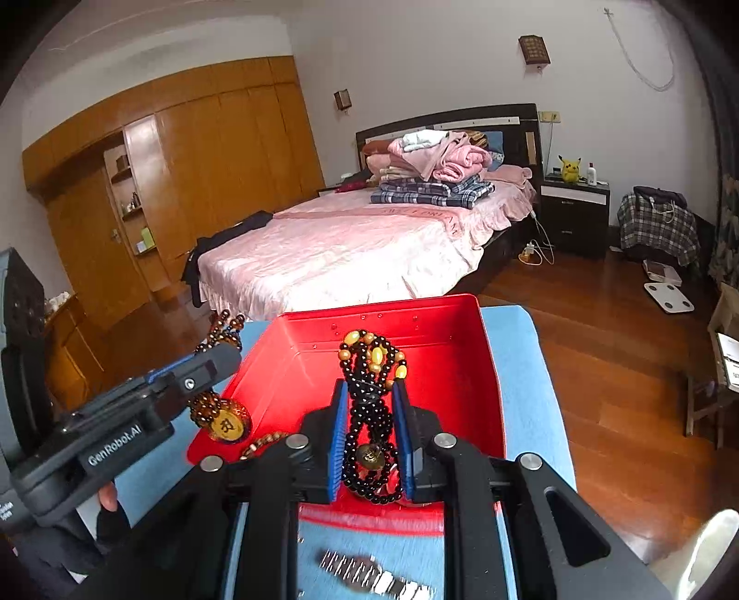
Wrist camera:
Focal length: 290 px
Question: the depth at the surface at (285,447) in m?
Answer: 0.067

Question: Range to the surface at (297,161) in m?
Answer: 3.178

Question: What depth would a depth sensor at the camera report for the surface at (378,238) in m?
Answer: 0.945

Question: Given the surface at (324,297) and the surface at (323,172), return the one closer to the camera.
Answer: surface at (324,297)

Question: Estimate the camera's range to the surface at (263,258). (Unit: m)
Answer: 1.009

Question: Determine whether the surface at (308,147) is positioned at a distance of less than 1.6 m from the camera.
Answer: no

